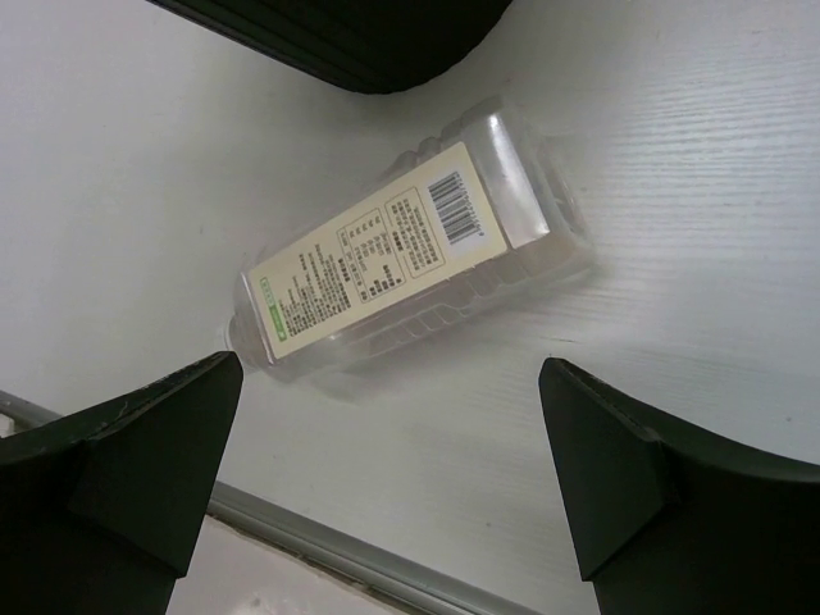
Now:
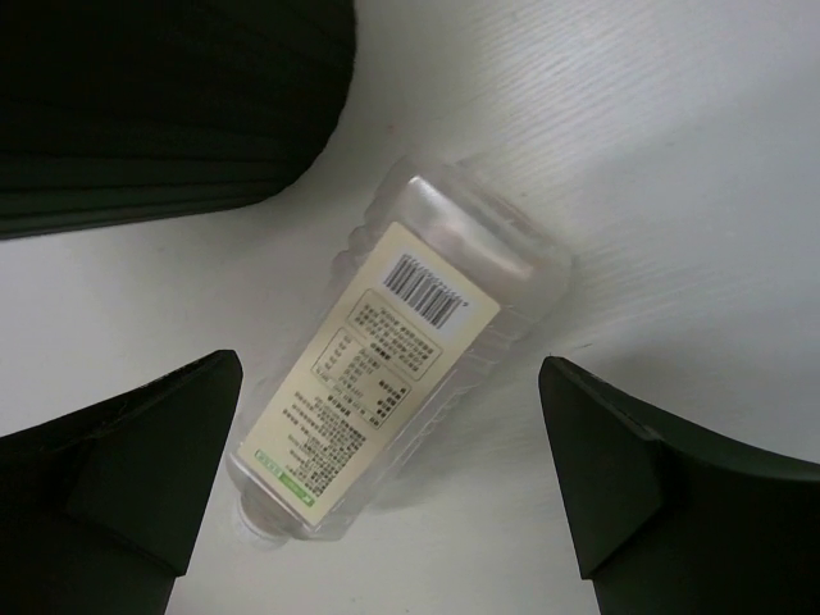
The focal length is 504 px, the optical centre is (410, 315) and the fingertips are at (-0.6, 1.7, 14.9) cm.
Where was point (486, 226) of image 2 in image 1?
[530, 181]
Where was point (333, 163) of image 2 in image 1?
[443, 88]
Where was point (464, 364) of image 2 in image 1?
[456, 283]
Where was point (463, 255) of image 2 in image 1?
[499, 193]
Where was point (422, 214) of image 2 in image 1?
[485, 146]
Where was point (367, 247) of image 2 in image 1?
[430, 154]
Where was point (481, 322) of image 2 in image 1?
[486, 254]
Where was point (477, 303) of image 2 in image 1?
[490, 237]
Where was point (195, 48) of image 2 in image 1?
out of view
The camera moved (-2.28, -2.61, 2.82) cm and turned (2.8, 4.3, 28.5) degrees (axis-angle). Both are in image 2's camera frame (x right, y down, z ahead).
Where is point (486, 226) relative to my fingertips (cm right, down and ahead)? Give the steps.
In image 1: (530, 181)
Lens distortion: small
Corrected for the turn = (530, 181) rotated by (-2.8, -4.3, -28.5) degrees = (421, 176)
Shift in x = 421 − 486 = -65 px
Pixels from centre = 421 − 410 = 11 px
Depth = (focal length × move right − pixels from centre × move ahead) / shift = (504 × (-2.28) − 11 × 2.82) / (-65) = (-1149.12 − 31.02) / (-65) = -1180.14 / (-65) = 18.2 cm
Right of the camera = (x − centre x) × depth / focal length = (486 − 410) × 18.2 / 504 = 2.7 cm
Down from the camera = (y − centre y) × depth / focal length = (226 − 315) × 18.2 / 504 = -3.2 cm
From the fingertips = (right, down, depth) − fingertips = (2.7, -3.2, 18.2) − (-0.6, 1.7, 14.9) = (3.3, -4.9, 3.3) cm
Would closing now pinch that exact spot? no
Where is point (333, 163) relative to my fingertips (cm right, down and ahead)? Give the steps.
In image 1: (443, 88)
Lens distortion: small
Corrected for the turn = (443, 88) rotated by (-2.8, -4.3, -28.5) degrees = (302, 135)
Shift in x = 302 − 333 = -31 px
Pixels from centre = 302 − 410 = -108 px
Depth = (focal length × move right − pixels from centre × move ahead) / shift = (504 × (-2.28) − (-108) × 2.82) / (-31) = (-1149.12 − (-304.56)) / (-31) = -844.56 / (-31) = 27.2 cm
Right of the camera = (x − centre x) × depth / focal length = (333 − 410) × 27.2 / 504 = -4.2 cm
Down from the camera = (y − centre y) × depth / focal length = (163 − 315) × 27.2 / 504 = -8.2 cm
From the fingertips = (right, down, depth) − fingertips = (-4.2, -8.2, 27.2) − (-0.6, 1.7, 14.9) = (-3.6, -9.9, 12.3) cm
Would closing now pinch that exact spot? no
